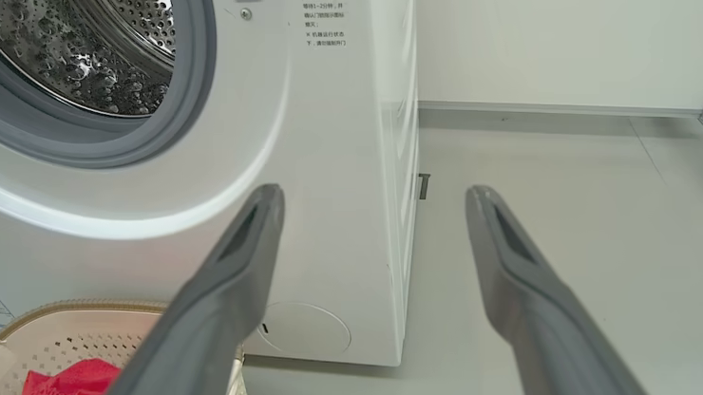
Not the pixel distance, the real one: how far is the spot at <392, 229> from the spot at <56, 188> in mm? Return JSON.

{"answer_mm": 334}

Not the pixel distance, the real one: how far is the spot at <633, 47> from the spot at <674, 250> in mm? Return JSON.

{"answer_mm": 356}

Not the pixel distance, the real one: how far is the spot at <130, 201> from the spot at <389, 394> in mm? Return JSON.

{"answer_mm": 347}

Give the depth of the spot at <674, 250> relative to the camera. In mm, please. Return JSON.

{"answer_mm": 681}

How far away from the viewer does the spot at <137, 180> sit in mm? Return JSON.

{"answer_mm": 442}

